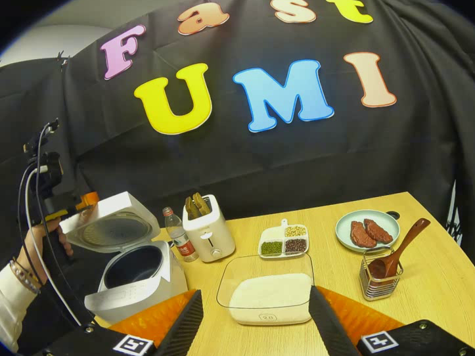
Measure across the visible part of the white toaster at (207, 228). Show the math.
Real span ≈ 12.0 cm
Edge pixels: (189, 237), (225, 221)
Span in the image = sqrt((225 - 189)^2 + (237 - 221)^2) = 39 px
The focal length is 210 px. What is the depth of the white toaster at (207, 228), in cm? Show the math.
Distance from the camera = focal length * real span / span in the image = 210 * 12.0 / 39 = 64.6 cm
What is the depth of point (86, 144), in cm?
73.7
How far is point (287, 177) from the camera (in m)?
0.87
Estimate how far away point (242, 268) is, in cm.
59.2
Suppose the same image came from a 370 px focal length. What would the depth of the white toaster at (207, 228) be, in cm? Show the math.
Distance from the camera = focal length * real span / span in the image = 370 * 12.0 / 39 = 113.8 cm
